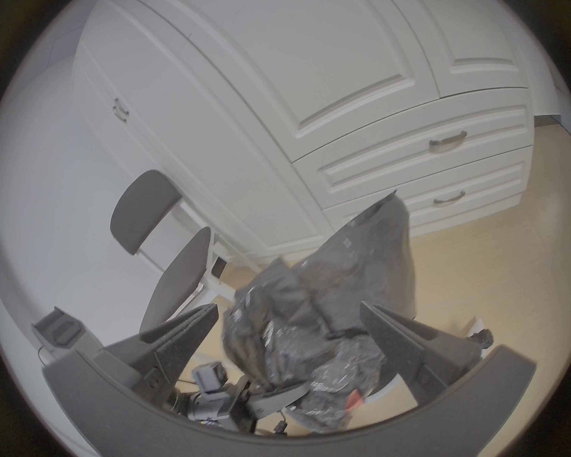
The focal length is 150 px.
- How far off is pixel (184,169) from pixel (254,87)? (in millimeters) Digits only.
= 396
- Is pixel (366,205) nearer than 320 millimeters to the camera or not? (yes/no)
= no
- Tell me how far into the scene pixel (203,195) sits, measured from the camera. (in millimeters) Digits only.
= 577
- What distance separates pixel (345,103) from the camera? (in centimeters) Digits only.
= 25.6
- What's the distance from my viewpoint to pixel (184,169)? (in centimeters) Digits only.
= 49.5
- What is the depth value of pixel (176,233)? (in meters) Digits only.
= 0.798
